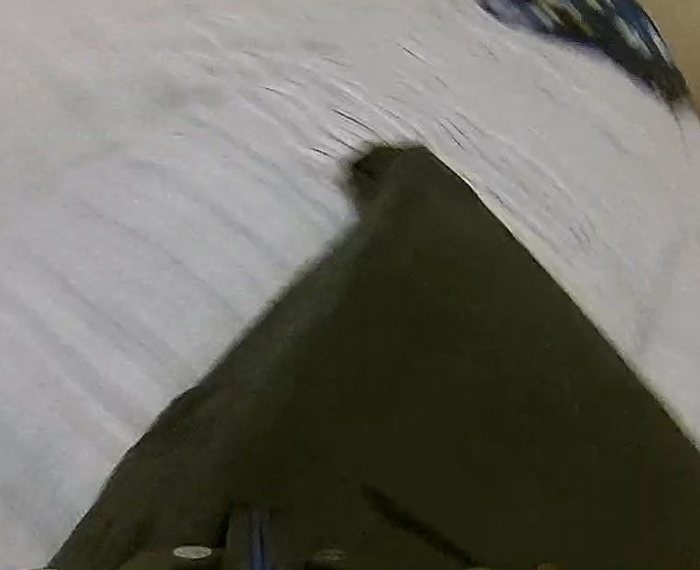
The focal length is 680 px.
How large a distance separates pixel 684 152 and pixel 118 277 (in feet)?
2.073

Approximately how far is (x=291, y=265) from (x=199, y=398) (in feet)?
0.286

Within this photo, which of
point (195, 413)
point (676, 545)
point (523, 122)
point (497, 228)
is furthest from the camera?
point (523, 122)

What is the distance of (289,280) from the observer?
28.6 cm

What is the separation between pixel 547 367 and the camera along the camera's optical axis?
0.298 m

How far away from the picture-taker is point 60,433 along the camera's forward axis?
202 mm

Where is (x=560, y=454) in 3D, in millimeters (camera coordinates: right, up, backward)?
(90, -69, -272)

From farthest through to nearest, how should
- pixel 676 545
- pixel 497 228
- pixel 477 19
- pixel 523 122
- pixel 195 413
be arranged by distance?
1. pixel 477 19
2. pixel 523 122
3. pixel 497 228
4. pixel 676 545
5. pixel 195 413

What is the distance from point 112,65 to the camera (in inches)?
12.80

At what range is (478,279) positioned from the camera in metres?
0.307

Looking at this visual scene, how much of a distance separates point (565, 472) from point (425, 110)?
252mm

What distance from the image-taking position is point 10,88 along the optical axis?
283 mm

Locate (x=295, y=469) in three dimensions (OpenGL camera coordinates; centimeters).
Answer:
(-1.6, -5.5, -19.9)

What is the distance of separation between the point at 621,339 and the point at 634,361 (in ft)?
0.050

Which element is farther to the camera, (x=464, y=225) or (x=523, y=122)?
(x=523, y=122)

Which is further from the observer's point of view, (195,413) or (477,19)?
(477,19)

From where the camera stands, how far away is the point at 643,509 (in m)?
0.283

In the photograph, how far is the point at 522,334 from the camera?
0.989ft

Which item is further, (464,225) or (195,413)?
(464,225)

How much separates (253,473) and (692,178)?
60.8 cm

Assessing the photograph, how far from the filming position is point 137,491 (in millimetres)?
187

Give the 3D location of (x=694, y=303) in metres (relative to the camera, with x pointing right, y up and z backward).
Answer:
(0.259, -0.008, -0.466)

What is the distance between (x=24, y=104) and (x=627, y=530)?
13.04 inches
